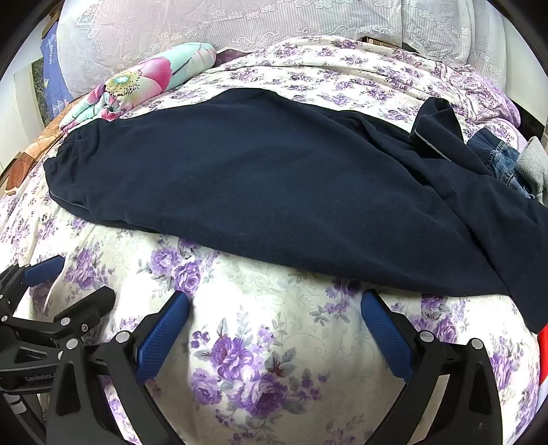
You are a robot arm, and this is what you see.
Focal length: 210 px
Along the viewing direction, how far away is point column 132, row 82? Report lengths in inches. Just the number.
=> 11.4
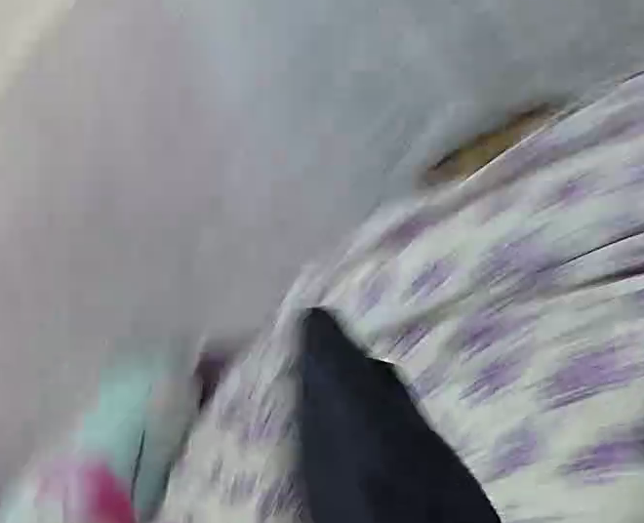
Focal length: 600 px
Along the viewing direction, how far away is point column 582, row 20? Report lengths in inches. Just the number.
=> 23.0
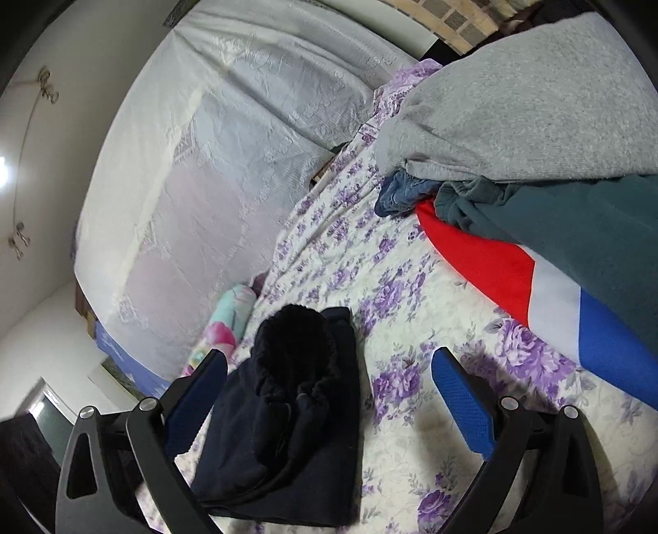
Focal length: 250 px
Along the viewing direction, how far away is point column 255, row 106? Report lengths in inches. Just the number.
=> 25.0
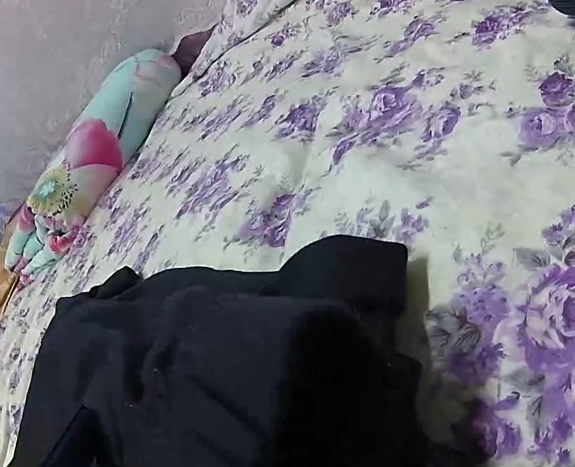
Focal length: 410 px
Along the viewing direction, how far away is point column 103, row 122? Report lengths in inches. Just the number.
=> 24.3
